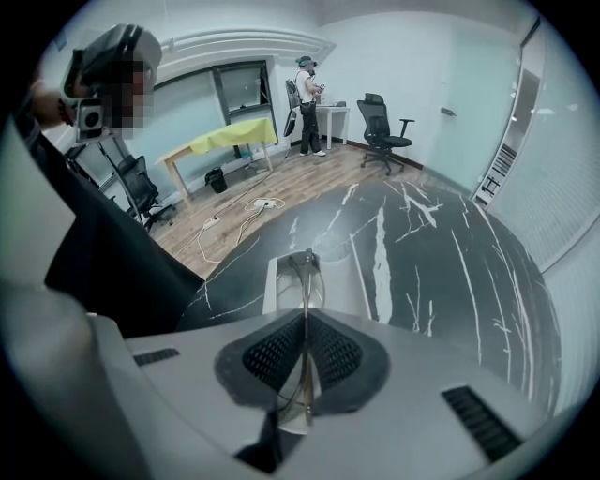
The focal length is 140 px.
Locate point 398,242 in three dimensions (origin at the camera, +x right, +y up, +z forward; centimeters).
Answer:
(13.5, -0.7, 17.8)

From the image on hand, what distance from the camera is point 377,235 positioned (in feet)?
0.62

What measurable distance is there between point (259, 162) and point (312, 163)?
0.94 meters

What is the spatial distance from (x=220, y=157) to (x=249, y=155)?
1.710 feet

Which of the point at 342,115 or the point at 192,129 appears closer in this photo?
the point at 192,129

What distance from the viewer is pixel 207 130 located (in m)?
1.75

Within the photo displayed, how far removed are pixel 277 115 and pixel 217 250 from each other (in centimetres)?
273.5

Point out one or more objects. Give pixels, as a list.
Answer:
- glasses [307,267]

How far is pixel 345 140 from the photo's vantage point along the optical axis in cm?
250.8

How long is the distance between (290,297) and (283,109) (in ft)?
10.53

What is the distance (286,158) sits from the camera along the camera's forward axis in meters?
2.21

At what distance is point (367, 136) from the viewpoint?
166.4 centimetres

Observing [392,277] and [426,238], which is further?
[426,238]

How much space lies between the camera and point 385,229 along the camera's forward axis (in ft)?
0.64

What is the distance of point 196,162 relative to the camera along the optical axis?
6.019ft

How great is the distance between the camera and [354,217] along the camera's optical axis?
215 mm

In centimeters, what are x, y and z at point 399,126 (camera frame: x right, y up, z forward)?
(149.3, 173.4, 158.9)

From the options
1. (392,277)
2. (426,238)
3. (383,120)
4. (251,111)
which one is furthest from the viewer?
(251,111)
